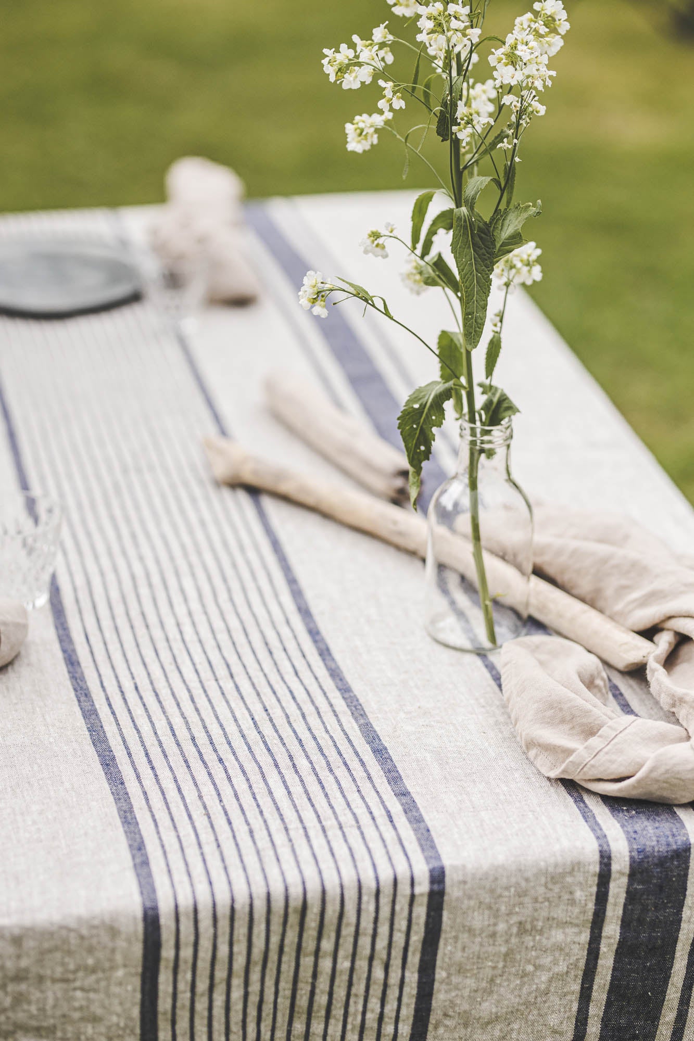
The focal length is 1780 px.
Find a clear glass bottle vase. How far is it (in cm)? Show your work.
Location: (479, 545)
Edges: (475, 651), (486, 427)
Apparent size = √((486 − 475)² + (651 − 427)²) = 224 px
True size ≈ 14.4 cm
Distance from the camera = focal length × true size ÷ apparent size = 1780 × 14.4 ÷ 224 = 114.4 cm
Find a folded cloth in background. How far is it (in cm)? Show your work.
Location: (206, 228)
Edges: (183, 158), (232, 303)
Apparent size = √((232 − 183)² + (303 − 158)²) = 153 px
True size ≈ 14.2 cm
Distance from the camera = focal length × true size ÷ apparent size = 1780 × 14.2 ÷ 153 = 165.2 cm
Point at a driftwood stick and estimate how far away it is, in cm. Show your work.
Location: (415, 543)
Edges: (205, 440), (649, 652)
Apparent size = √((649 − 205)² + (652 − 440)²) = 492 px
True size ≈ 34.2 cm
Distance from the camera = focal length × true size ÷ apparent size = 1780 × 34.2 ÷ 492 = 123.7 cm
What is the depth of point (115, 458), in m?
1.357
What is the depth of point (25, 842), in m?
0.976
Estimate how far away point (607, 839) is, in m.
0.995
